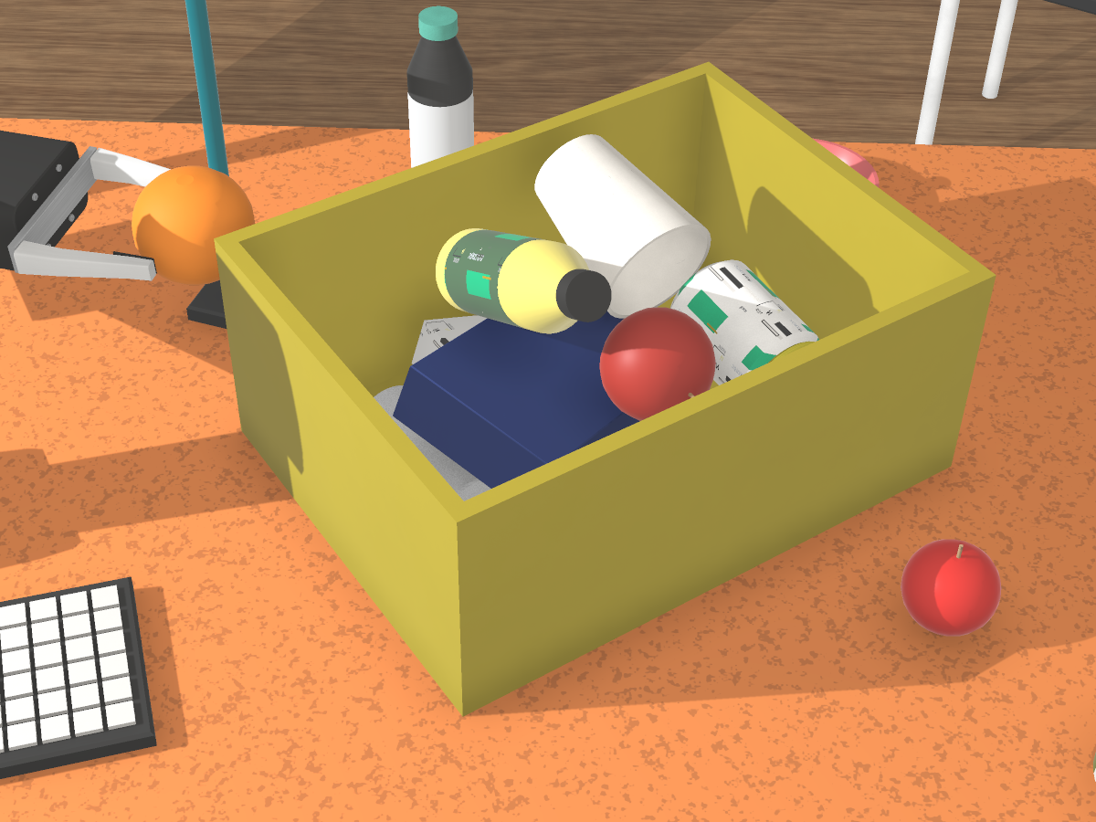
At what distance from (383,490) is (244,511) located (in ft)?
0.627

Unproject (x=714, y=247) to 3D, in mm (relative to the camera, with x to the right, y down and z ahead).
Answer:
(129, -126, 1370)

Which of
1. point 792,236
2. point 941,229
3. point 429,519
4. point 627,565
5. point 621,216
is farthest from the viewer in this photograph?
point 941,229

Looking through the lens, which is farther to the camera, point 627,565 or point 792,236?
point 792,236

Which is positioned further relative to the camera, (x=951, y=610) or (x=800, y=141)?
(x=800, y=141)

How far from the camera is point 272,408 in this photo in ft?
3.833

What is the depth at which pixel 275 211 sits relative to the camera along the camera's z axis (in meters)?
1.445

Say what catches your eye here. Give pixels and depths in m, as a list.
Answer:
- bottle (520, 280): 1.053 m

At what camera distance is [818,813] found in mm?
1023

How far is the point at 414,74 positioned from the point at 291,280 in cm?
27.4

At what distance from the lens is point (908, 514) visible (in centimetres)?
120.1

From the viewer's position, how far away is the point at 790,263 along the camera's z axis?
1.290 metres

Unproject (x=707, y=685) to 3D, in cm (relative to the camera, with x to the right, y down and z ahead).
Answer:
(9.8, 16.9, 109.1)

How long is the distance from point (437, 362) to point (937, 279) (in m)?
0.331

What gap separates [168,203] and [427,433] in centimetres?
22.7

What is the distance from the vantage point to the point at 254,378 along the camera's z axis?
117.8 centimetres

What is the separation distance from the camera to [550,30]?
3.426 meters

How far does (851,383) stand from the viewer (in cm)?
109.9
